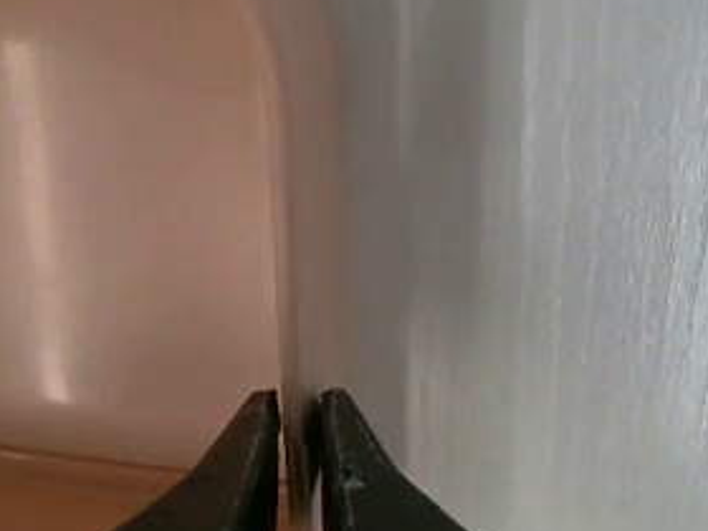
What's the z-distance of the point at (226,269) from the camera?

The depth is 17.1 cm.

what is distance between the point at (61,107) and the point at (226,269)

approx 3.9 cm

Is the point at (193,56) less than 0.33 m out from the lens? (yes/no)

Yes

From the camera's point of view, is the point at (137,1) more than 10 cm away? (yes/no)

Yes

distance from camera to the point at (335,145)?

16.0 cm.

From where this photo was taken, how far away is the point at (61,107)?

The point at (61,107) sits about 16.7 cm away.

